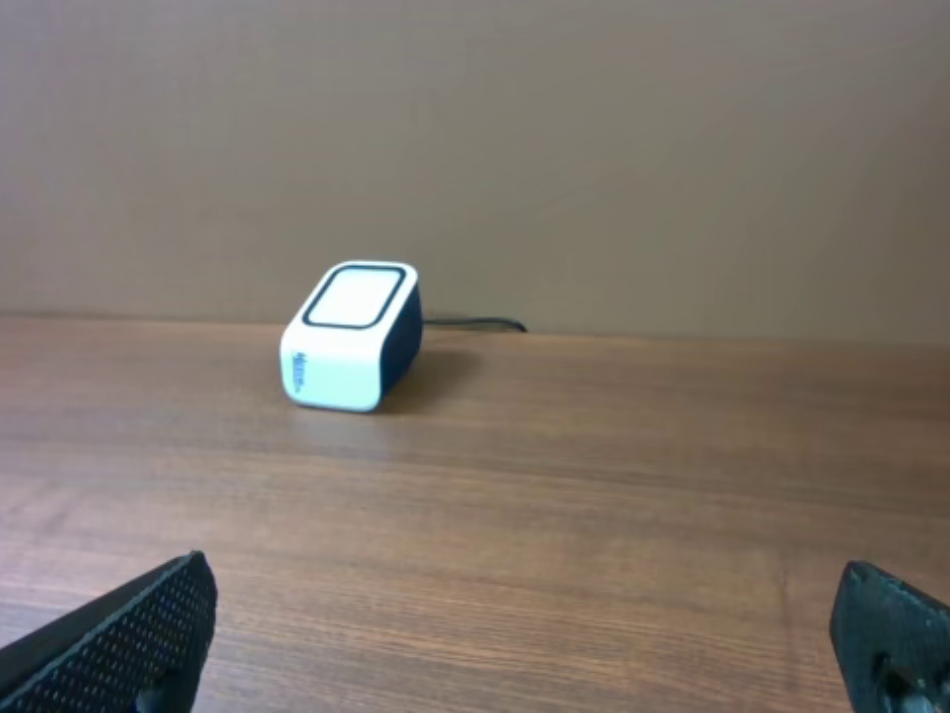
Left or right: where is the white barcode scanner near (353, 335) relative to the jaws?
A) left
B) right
A)
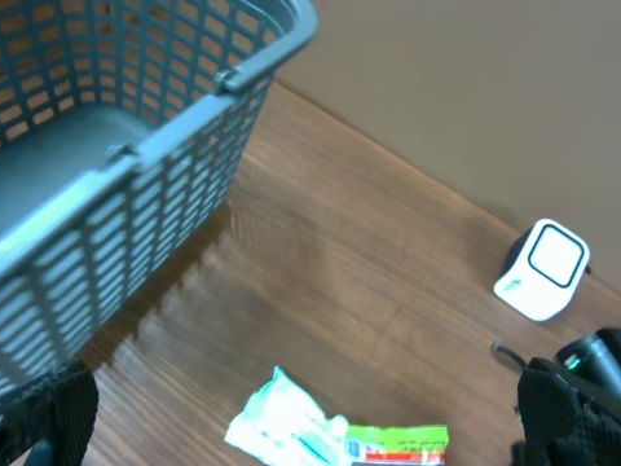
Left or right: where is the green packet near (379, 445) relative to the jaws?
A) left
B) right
B)
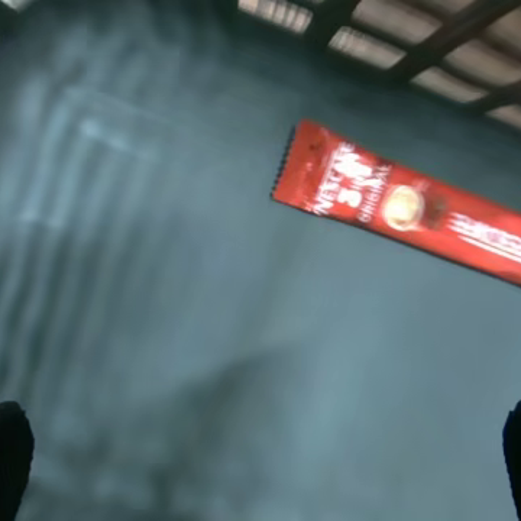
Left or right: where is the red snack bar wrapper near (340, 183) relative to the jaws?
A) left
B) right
B)
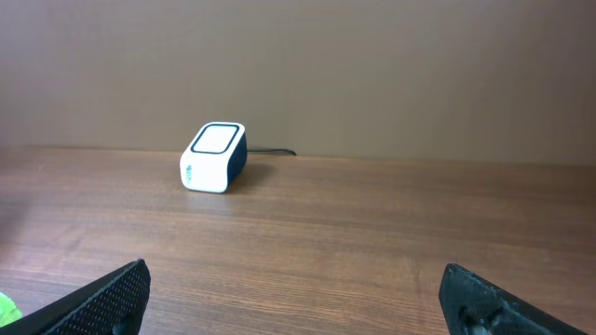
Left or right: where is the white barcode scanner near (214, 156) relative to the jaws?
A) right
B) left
B)
